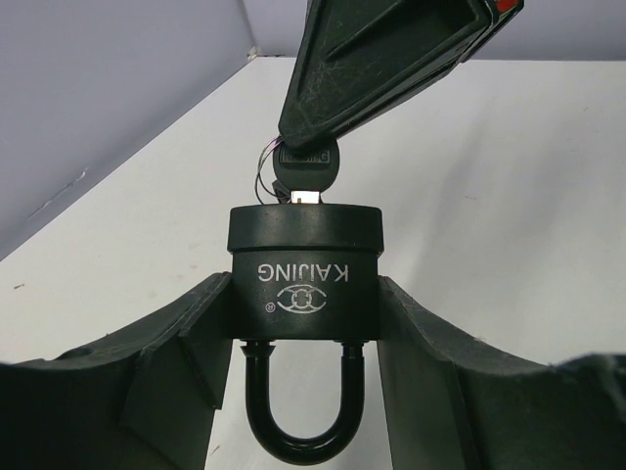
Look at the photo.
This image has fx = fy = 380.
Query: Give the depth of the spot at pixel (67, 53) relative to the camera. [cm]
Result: About 52.7cm.
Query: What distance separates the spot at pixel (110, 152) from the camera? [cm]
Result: About 61.5cm.
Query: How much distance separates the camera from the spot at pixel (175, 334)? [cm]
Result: About 8.7cm.
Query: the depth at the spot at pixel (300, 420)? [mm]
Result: About 262mm.
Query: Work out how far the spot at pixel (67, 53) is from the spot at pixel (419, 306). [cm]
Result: About 62.8cm.
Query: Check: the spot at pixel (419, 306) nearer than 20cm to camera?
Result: Yes.
